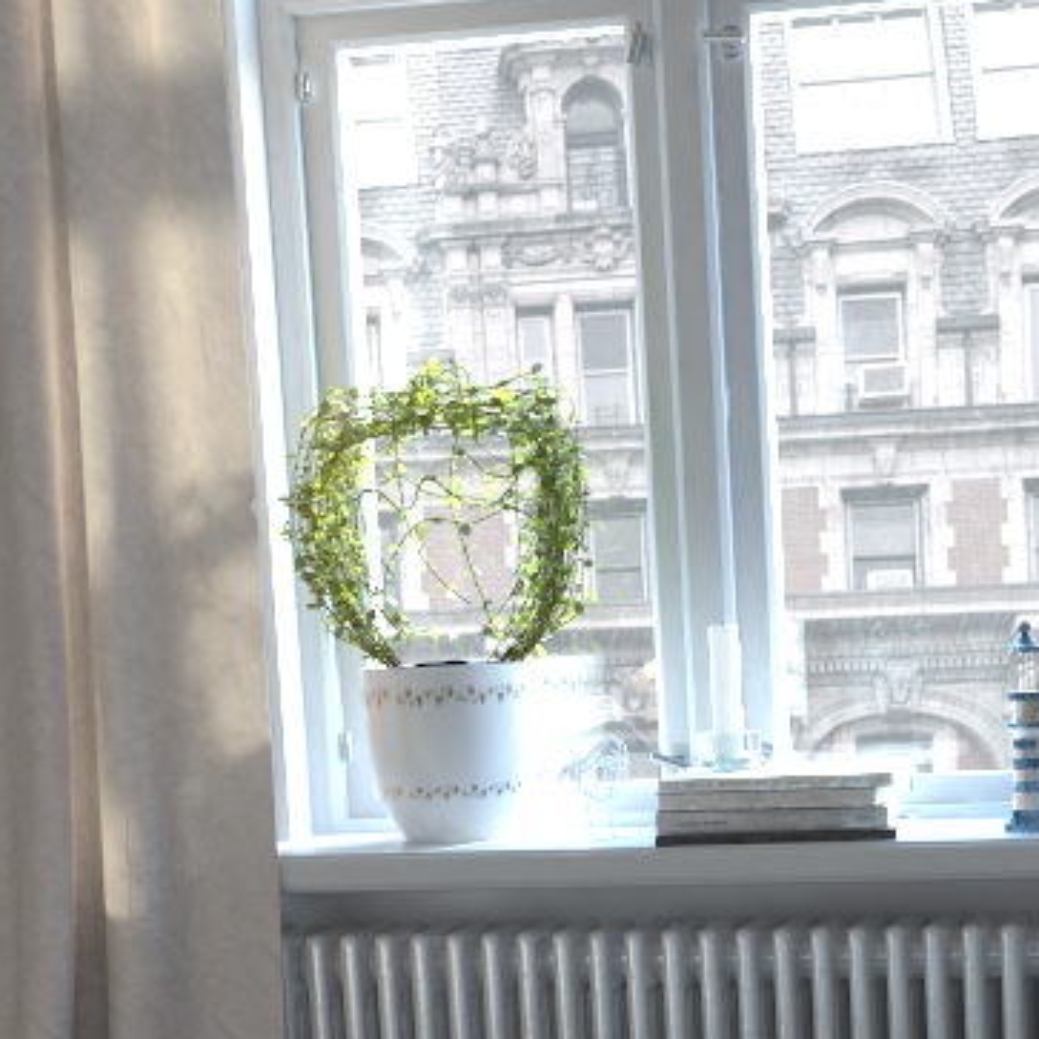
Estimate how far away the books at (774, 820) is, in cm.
294.5
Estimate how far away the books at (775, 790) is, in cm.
293.4
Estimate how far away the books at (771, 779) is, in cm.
293.1
